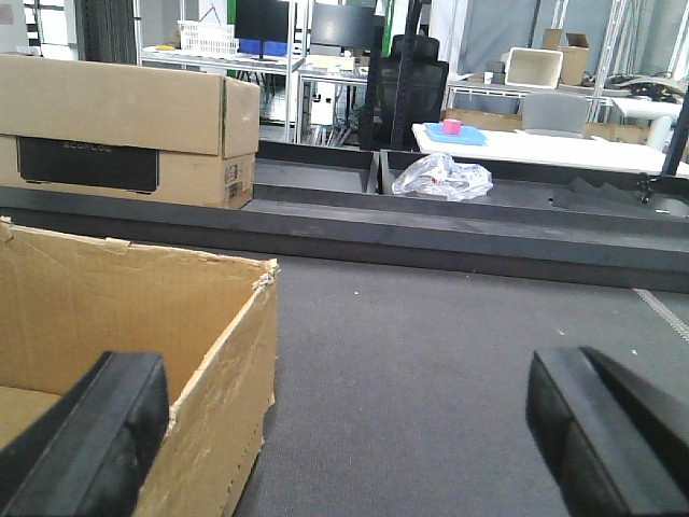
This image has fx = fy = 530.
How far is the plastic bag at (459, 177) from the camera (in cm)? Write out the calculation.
True size ~ 26.8 cm
Opposite edges: (404, 172), (491, 181)
Size in pixels = sqrt((491 - 404)**2 + (181 - 172)**2) = 87 px
Depth = focal length * true size / size in pixels = 530 * 26.8 / 87 = 163.3 cm
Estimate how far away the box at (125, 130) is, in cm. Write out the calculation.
True size ~ 22.6 cm
Opposite edges: (119, 196), (132, 66)
Size in pixels = sqrt((132 - 119)**2 + (196 - 66)**2) = 131 px
Depth = focal length * true size / size in pixels = 530 * 22.6 / 131 = 91.4 cm
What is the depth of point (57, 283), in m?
0.51
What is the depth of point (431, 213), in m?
1.18
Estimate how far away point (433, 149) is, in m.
2.11
